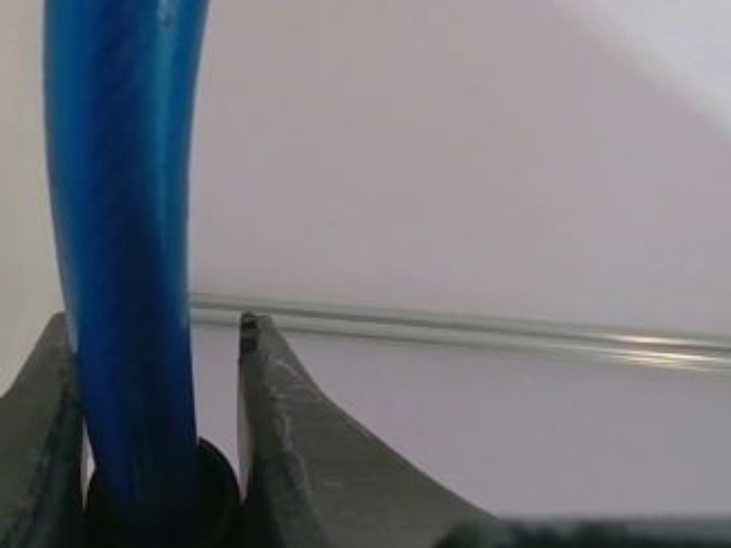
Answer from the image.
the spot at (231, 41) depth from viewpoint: 77.3 cm.
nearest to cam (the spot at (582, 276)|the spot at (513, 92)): The spot at (513, 92).
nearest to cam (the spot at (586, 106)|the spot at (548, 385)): The spot at (586, 106).
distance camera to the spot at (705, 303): 103.2 cm.
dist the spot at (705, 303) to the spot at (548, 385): 17.3 cm.
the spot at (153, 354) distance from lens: 10.1 cm.
